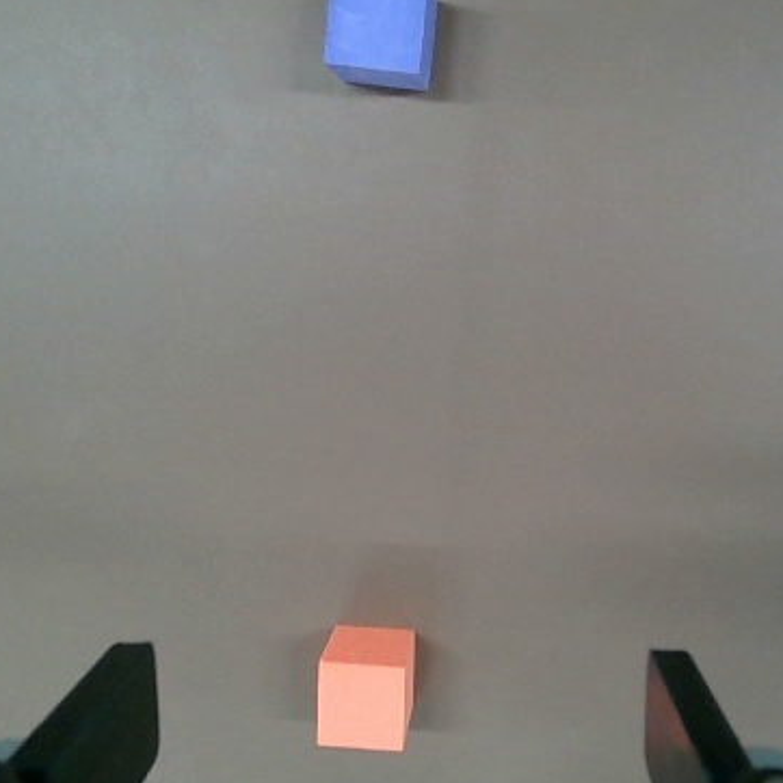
<question>which way should the gripper go, right or left, to line up with the blue block at 383,9?</question>
<answer>left</answer>
<question>In image terms, is the needed movement of the orange block at 368,660 to the left or to the right to align it with the gripper?</question>
<answer>right</answer>
<question>quick one: in the image, would the blue block at 383,9 go down or up to get to the orange block at 368,660?</question>
<answer>down</answer>
<question>Does a forward translation of 100 cm carry the gripper's fingertips past the point level with the orange block at 368,660?</question>
<answer>yes</answer>
